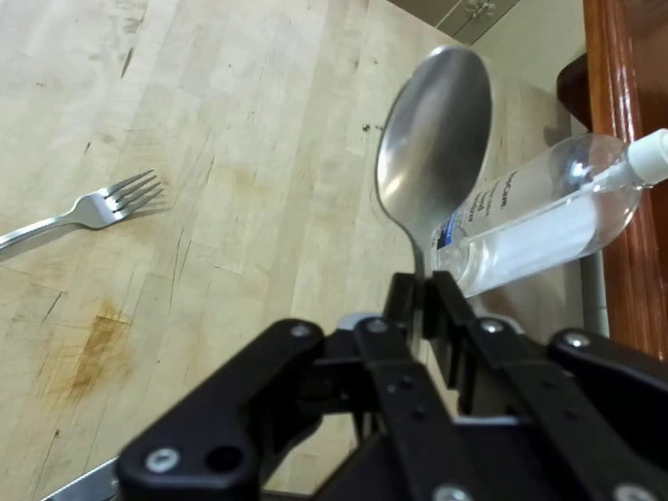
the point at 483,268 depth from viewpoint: 450 millimetres
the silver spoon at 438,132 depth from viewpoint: 158 millimetres
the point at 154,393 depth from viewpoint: 348 millimetres
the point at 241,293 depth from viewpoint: 401 millimetres
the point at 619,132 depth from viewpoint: 466 millimetres
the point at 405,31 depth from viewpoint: 597 millimetres
